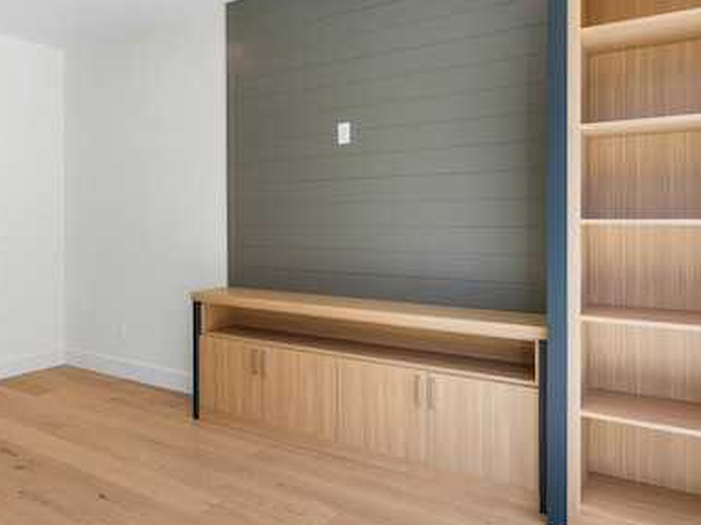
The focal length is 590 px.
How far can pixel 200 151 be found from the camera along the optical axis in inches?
157

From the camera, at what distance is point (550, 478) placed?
8.39 feet

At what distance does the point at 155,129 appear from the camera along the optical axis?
416cm

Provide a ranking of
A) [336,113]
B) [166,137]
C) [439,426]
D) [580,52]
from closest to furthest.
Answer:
[580,52]
[439,426]
[336,113]
[166,137]

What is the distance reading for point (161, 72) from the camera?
13.5 feet

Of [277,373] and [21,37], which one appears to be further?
[21,37]

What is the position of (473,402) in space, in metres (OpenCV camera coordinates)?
(0.54, 0.63, 2.84)

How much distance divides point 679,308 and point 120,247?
11.8 feet

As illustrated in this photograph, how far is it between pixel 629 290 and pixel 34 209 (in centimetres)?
419

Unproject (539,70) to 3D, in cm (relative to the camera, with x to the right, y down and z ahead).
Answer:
(90, -94, 293)

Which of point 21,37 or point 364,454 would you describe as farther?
point 21,37

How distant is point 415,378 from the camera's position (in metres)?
2.94

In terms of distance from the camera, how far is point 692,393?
8.79 ft

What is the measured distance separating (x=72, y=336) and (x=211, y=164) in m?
2.06

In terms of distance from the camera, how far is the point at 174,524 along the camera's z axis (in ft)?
7.91

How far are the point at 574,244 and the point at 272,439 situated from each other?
191 centimetres

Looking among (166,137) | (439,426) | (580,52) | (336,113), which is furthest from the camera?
(166,137)

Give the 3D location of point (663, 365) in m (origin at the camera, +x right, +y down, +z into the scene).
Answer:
(1.30, 0.42, 2.73)

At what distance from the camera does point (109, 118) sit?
4394 mm

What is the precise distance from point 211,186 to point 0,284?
190cm

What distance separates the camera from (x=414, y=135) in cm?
324

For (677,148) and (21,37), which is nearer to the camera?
(677,148)

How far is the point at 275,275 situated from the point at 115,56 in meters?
2.27
